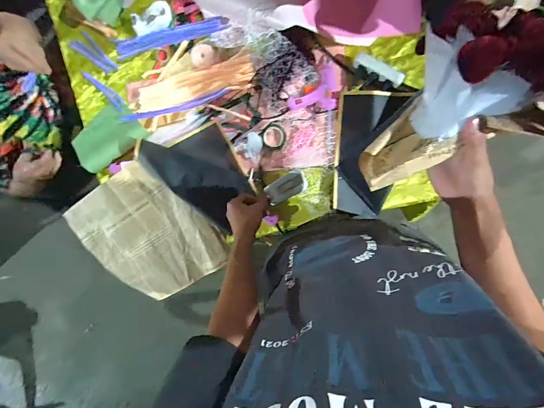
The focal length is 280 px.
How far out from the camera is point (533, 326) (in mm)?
347

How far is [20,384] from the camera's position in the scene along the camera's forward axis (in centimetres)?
190.6

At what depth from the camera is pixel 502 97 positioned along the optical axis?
0.986 feet

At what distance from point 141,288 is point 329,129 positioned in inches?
26.59

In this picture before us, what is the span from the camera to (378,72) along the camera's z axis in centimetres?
61.8

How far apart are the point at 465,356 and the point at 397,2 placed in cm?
70.7

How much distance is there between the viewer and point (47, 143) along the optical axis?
0.960m

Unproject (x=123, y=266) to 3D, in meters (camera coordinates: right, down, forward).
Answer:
(-0.411, 0.173, 0.782)

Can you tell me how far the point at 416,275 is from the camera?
0.327 meters

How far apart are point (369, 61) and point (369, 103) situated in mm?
88

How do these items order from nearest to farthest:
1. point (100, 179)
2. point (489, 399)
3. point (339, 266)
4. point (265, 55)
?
point (489, 399) → point (339, 266) → point (265, 55) → point (100, 179)

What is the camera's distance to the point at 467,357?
0.725ft

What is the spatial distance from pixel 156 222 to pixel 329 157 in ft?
1.547

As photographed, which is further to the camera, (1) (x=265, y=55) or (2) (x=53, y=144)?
(2) (x=53, y=144)

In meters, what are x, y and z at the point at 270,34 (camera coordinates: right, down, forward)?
(-0.003, -0.378, 0.629)

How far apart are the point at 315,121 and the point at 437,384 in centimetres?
57.4

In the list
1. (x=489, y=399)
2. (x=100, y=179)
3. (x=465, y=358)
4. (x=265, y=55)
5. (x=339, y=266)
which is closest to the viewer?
(x=489, y=399)

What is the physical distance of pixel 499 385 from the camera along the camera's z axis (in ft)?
0.647

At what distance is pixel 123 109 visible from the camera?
0.754m

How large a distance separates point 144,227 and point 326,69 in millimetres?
601

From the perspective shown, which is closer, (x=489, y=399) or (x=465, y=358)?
(x=489, y=399)

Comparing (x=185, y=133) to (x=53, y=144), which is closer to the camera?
(x=185, y=133)

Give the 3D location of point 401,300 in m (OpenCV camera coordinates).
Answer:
(0.132, 0.099, 0.287)
